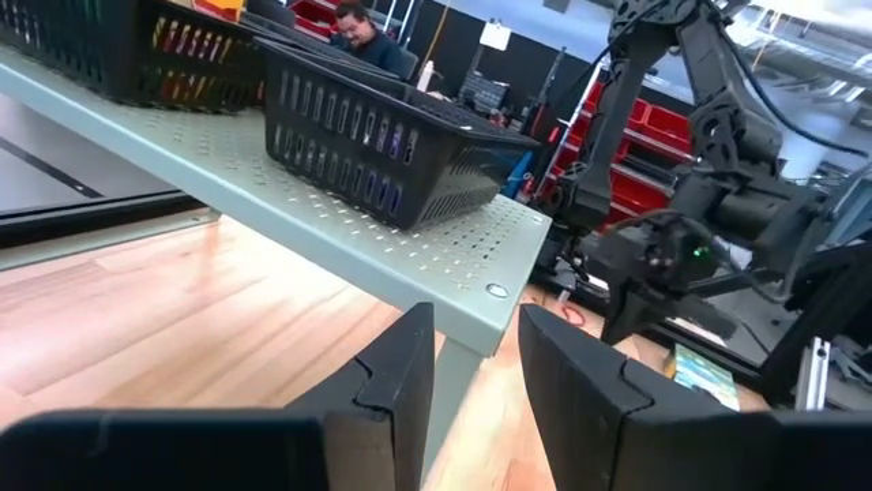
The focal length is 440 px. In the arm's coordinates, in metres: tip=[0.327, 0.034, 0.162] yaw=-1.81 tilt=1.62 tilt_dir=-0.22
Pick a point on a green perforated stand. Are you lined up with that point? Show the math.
Green perforated stand: at (408, 233)
Going straight down, the gripper lands: below the picture
Gap right in the picture ≈ -0.022 m
Gap up in the picture ≈ 0.096 m
Picture right, in the arm's axes = (cos(yaw), sin(yaw)) = (cos(-1.81), sin(-1.81)) = (-0.237, -0.972)
Picture up, in the arm's axes = (-sin(yaw), cos(yaw)) = (0.972, -0.237)
Move = gap right × picture right + gap up × picture up = -0.022 × (-0.237, -0.972) + 0.096 × (0.972, -0.237) = (0.099, -0.001) m
Target = tip + move = (0.327, 0.034) + (0.099, -0.001) = (0.426, 0.033) m
Distance to move = √(0.099² + (-0.001)²) = 0.099 m
Lined up (within 0.02 m)? 0.099 ≥ 0.02, so no
